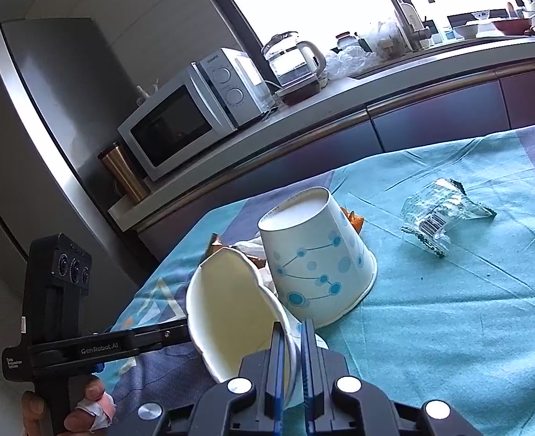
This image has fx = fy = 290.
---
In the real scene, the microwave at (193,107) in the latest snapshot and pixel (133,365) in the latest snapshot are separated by 72 centimeters, point to point.
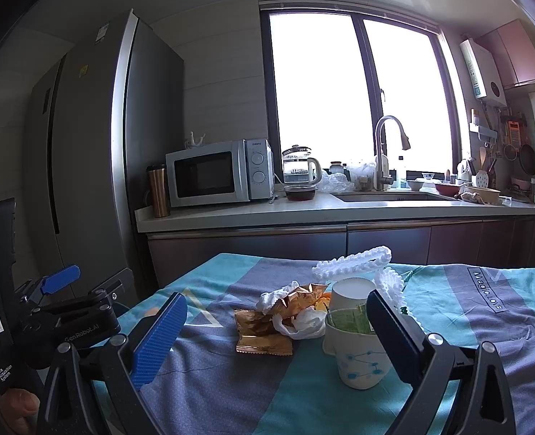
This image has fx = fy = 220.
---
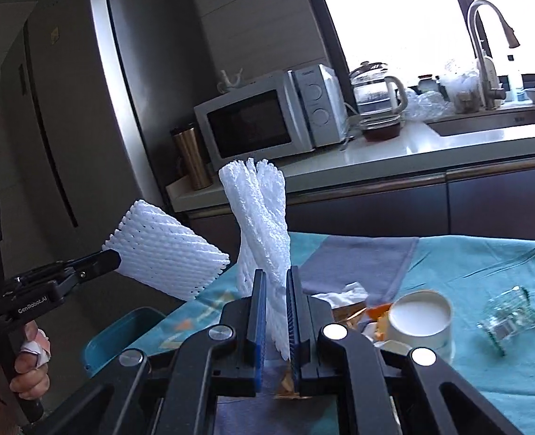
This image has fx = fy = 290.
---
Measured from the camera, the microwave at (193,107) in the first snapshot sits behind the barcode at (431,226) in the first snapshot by 60 centimeters.
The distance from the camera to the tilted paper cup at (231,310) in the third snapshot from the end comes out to 14 centimeters.
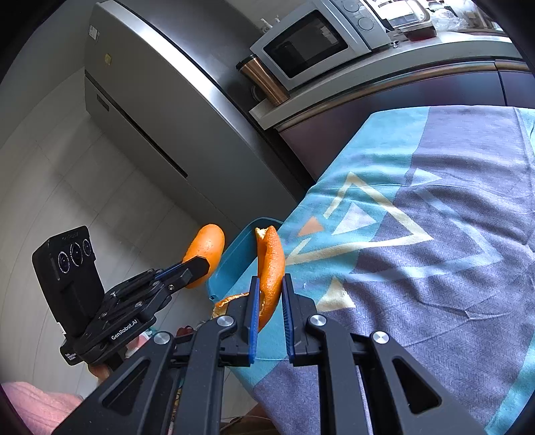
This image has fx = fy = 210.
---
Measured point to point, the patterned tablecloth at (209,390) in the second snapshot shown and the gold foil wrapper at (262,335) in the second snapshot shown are 10 centimeters apart.
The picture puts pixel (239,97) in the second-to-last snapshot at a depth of 83 centimeters.
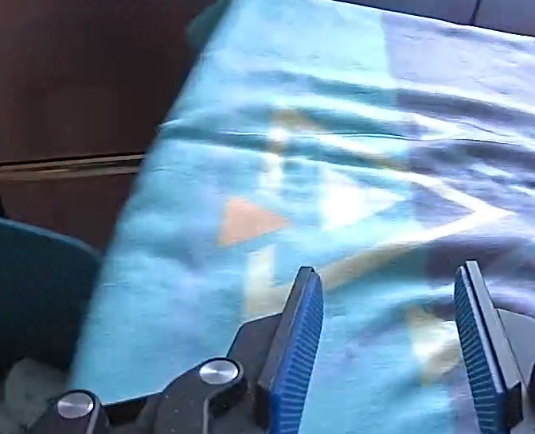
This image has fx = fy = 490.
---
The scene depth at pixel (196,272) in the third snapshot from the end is 28 centimeters.
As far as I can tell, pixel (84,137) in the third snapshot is 77 centimeters from the camera.
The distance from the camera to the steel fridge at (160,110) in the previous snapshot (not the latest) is 62 centimeters.
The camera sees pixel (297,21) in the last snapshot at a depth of 38 centimeters.
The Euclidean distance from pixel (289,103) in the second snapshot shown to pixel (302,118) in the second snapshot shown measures 12 centimeters.
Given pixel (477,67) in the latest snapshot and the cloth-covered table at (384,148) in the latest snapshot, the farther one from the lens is pixel (477,67) in the latest snapshot.
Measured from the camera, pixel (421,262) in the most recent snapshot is 21 centimeters away.
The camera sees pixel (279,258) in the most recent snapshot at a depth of 21 centimeters.
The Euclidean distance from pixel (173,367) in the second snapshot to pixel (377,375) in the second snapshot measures 23 centimeters.
